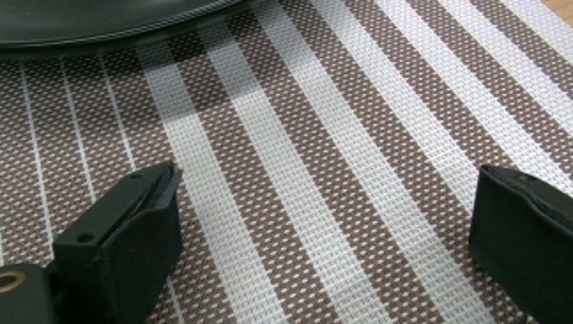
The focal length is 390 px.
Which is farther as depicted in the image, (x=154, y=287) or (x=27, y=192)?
(x=27, y=192)

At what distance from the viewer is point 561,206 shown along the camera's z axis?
68 mm

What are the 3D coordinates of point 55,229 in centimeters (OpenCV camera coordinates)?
(-6.3, 1.8, 10.5)

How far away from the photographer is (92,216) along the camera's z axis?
6.7cm

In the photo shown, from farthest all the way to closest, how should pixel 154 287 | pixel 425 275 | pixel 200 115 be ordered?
pixel 200 115, pixel 425 275, pixel 154 287

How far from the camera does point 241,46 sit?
138 millimetres

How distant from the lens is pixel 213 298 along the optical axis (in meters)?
0.10

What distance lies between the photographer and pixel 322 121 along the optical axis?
122 mm

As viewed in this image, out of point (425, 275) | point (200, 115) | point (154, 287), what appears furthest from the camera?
point (200, 115)

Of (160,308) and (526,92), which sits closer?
(160,308)

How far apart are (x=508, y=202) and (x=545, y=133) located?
5.9 centimetres

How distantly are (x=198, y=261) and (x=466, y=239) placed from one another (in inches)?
2.80

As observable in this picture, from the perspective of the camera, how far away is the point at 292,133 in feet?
0.39

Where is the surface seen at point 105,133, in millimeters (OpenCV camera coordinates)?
(-56, -9, 120)

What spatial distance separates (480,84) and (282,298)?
96 mm

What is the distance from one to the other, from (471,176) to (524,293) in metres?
0.04

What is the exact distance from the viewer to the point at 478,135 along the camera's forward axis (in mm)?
118

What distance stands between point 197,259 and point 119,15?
0.09 m

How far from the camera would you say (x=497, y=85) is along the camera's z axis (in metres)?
0.13

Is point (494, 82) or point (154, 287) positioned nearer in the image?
point (154, 287)

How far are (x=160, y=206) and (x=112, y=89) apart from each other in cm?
7.0

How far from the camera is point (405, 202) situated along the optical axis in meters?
0.11

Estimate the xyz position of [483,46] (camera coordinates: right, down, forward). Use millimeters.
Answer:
(71, -41, 137)
